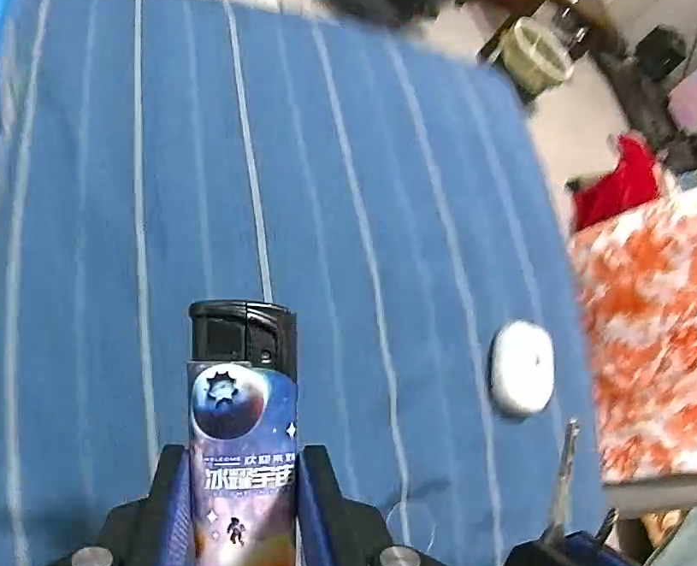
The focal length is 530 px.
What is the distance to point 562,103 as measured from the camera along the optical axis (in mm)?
1984

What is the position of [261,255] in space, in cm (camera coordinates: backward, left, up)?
(-29.3, 4.9, 1.6)

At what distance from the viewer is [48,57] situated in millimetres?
278

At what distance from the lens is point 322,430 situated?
0.271 metres

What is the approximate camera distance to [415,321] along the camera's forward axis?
0.324 metres

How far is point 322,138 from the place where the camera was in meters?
0.346

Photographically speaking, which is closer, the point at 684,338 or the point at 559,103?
the point at 684,338

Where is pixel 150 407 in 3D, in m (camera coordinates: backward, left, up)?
(-0.235, 0.095, -0.060)

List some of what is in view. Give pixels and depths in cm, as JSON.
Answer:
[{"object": "blue striped tablecloth", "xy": [365, 187], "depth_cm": 34.6}, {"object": "lighter", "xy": [243, 469], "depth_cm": 10.7}]

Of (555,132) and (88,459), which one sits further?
(555,132)

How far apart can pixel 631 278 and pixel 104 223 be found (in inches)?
27.76

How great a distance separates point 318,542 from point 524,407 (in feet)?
0.893

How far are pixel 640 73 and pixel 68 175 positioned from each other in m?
3.058

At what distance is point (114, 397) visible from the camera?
228 mm

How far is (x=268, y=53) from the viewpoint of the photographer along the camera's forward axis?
1.168 ft

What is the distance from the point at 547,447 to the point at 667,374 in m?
0.437

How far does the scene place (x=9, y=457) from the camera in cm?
19.4

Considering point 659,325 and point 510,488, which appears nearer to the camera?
point 510,488
